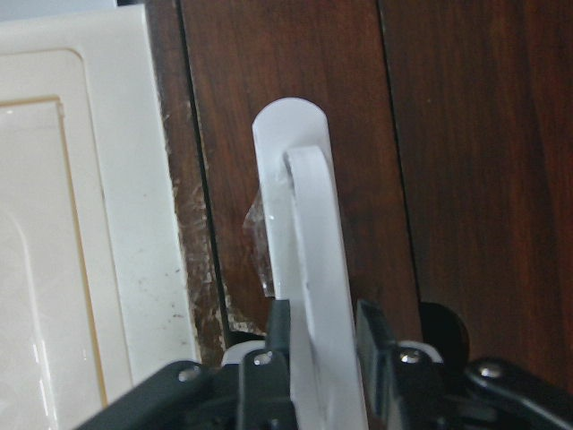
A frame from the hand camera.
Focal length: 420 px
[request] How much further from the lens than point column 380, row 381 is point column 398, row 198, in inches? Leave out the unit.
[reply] 2.0
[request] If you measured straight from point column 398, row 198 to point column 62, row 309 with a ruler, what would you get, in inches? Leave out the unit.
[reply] 5.7
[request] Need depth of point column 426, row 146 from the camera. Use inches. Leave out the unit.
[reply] 6.8
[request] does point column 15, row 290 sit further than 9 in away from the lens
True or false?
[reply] False.
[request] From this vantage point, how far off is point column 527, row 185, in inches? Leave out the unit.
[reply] 7.0
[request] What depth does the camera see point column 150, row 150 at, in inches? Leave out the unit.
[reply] 6.7
